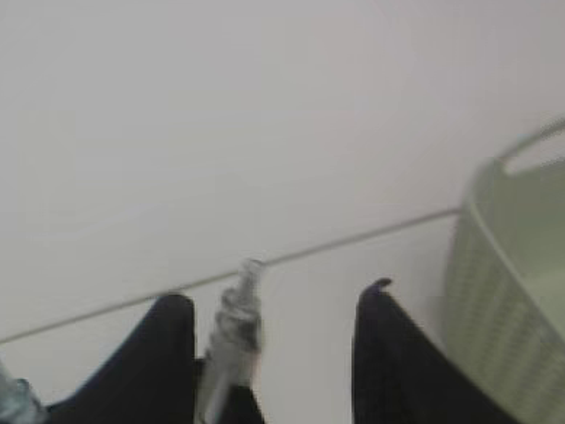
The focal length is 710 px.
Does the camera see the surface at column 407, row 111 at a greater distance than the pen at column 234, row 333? Yep.
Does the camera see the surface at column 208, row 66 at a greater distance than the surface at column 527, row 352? Yep.
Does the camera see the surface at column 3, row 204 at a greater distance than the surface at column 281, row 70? Nope.
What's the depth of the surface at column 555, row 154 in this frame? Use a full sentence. Measured from the camera, the surface at column 555, row 154 is 45 cm away.
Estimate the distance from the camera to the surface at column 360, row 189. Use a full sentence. The distance from the camera to the surface at column 360, row 189 is 41 cm.
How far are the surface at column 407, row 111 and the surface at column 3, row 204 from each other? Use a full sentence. The 3D distance between the surface at column 407, row 111 and the surface at column 3, row 204 comes to 25 cm.
